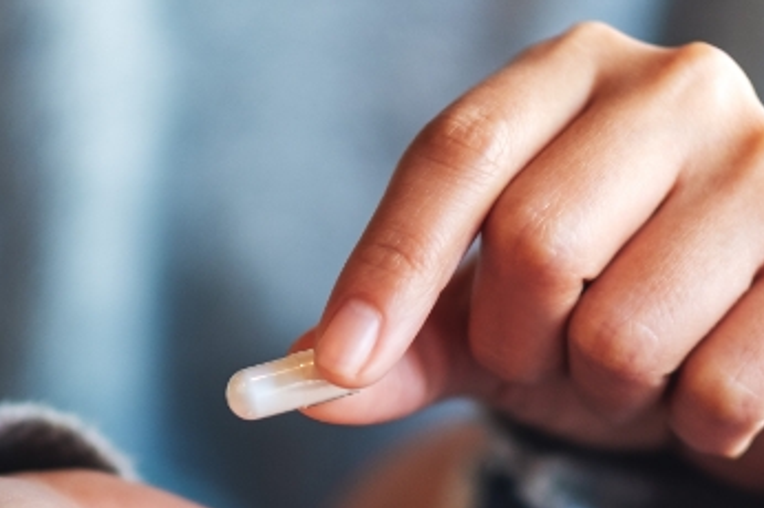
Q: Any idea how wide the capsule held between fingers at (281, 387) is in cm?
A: 0.8
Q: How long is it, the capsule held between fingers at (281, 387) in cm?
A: 2.0
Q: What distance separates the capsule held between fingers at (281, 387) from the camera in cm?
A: 26.8
